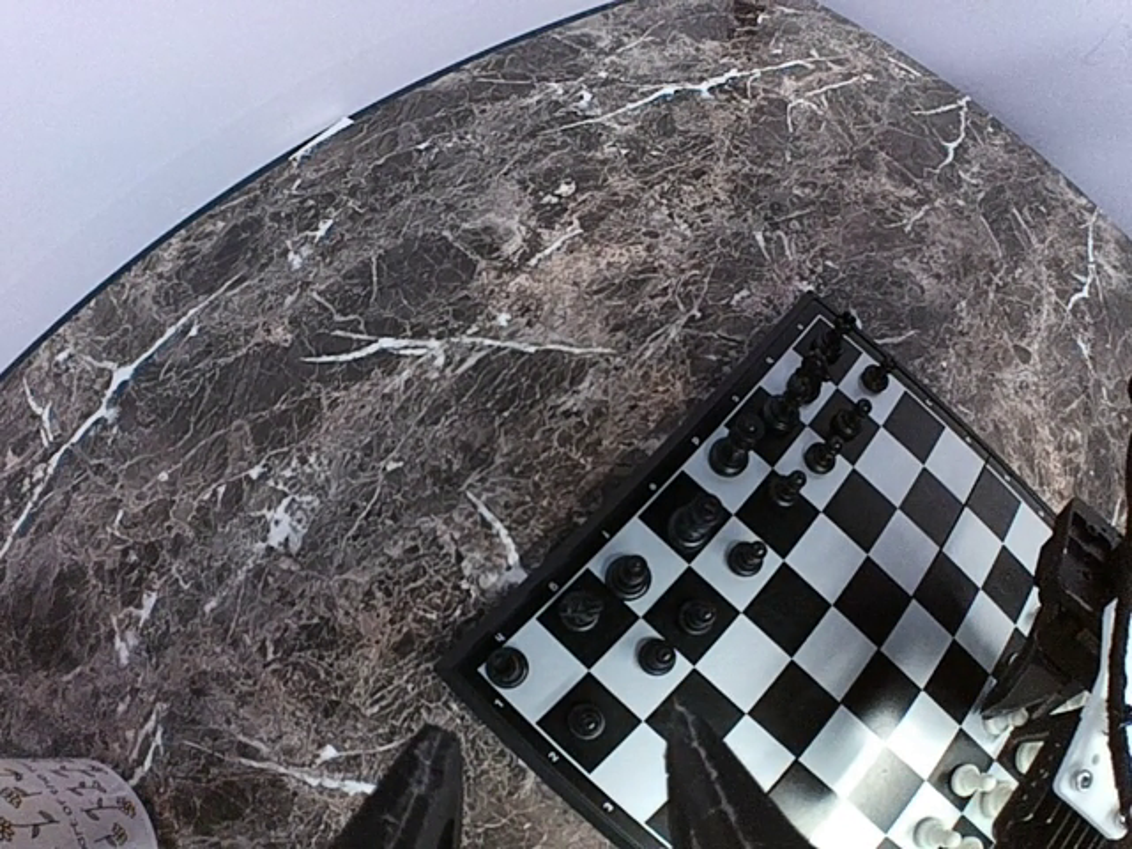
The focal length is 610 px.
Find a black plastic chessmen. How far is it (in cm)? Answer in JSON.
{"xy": [627, 575], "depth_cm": 24.9}
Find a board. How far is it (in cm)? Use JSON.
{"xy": [842, 664], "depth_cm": 23.7}
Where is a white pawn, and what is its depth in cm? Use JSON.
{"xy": [968, 779], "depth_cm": 20.5}
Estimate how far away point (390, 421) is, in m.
0.304
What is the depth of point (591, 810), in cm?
21.5
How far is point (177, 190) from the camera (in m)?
0.370
